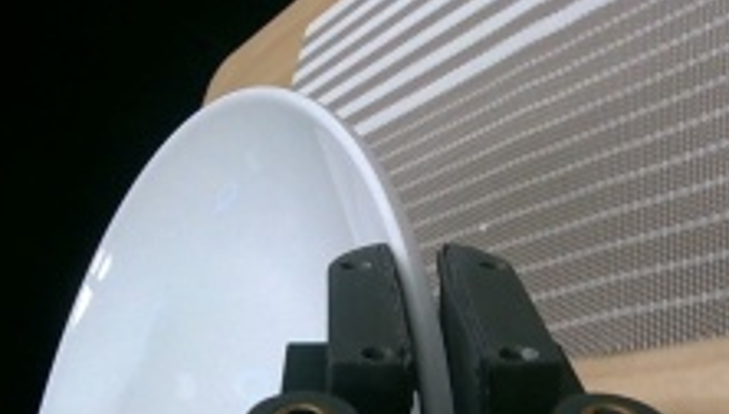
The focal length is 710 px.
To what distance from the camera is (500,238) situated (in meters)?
0.281

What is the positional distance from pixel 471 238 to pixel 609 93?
7.7 cm

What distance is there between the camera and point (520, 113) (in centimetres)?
30.7

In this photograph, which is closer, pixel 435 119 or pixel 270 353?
pixel 270 353

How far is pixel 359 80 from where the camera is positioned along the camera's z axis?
1.449 feet

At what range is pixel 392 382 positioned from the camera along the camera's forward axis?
7.8 centimetres

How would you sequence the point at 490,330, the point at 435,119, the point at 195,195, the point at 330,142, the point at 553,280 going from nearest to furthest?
1. the point at 490,330
2. the point at 330,142
3. the point at 195,195
4. the point at 553,280
5. the point at 435,119

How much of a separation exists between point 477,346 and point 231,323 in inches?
5.56

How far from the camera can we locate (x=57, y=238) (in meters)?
1.231

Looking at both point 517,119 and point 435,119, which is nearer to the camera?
point 517,119

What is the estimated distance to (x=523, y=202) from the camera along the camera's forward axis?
280mm

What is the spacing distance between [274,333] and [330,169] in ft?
0.174

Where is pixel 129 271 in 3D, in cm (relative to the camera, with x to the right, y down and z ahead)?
(-7.8, 2.1, 23.4)

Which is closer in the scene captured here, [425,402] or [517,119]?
[425,402]

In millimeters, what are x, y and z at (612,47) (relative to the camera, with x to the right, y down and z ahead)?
(96, -61, 282)

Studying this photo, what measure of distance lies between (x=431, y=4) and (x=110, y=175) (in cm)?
103.1

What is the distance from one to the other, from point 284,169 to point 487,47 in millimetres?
186

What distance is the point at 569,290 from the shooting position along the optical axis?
0.800 feet

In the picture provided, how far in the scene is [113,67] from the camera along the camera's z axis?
1338 mm

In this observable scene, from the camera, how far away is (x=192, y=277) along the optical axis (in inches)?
8.76

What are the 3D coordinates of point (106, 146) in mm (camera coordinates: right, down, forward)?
(-473, -110, 1311)

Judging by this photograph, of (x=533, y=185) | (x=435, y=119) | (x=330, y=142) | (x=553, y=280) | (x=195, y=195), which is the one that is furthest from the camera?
(x=435, y=119)

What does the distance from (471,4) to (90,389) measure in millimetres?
264
